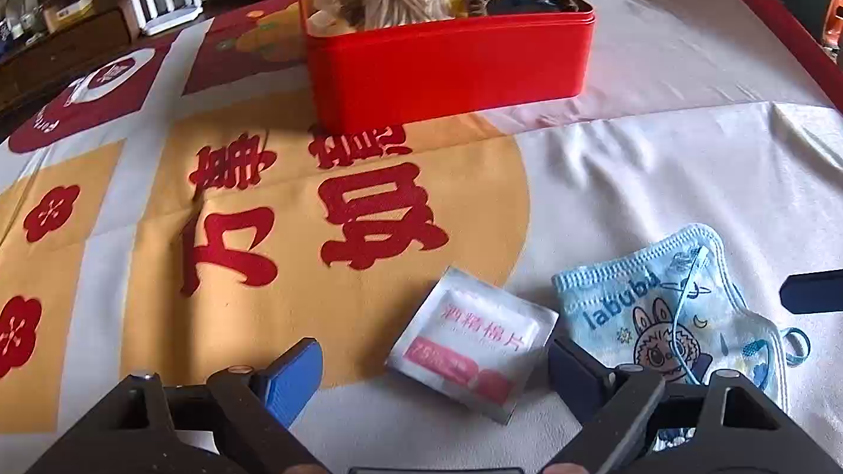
the small white sachet width, estimated - 0.05 meters
farther from lens, the red tin box or the small white sachet - the red tin box
